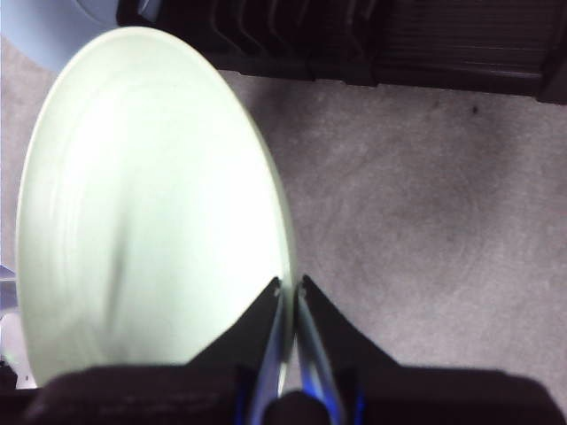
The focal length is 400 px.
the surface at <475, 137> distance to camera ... 26.3 centimeters
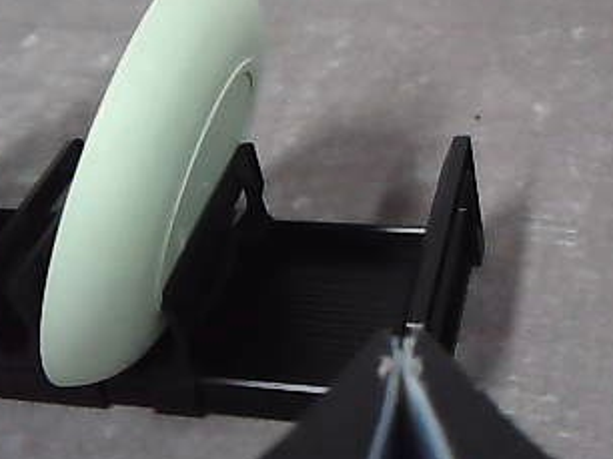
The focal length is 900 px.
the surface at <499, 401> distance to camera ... 40.6 centimeters
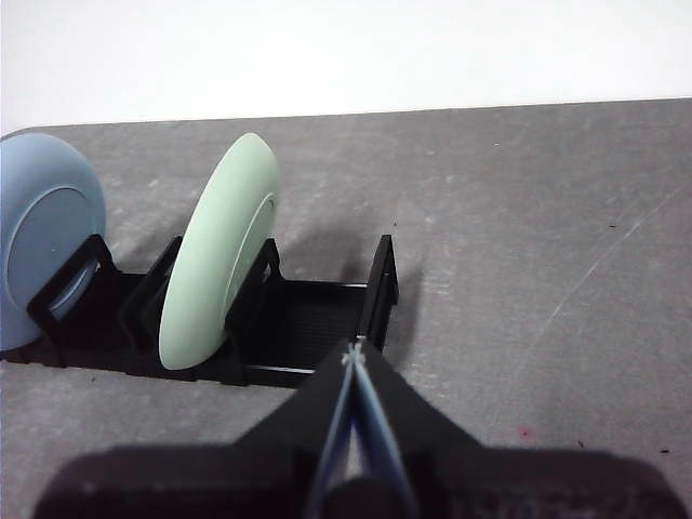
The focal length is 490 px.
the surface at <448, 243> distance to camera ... 52.7 centimeters
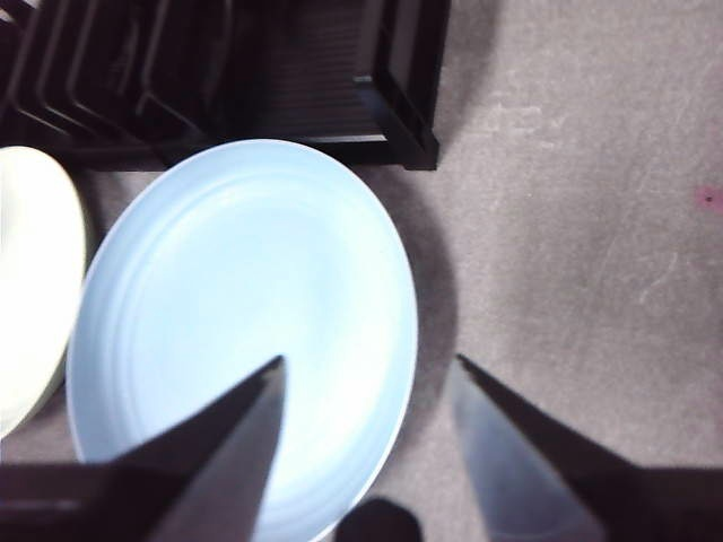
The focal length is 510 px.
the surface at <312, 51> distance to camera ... 28.8 centimeters
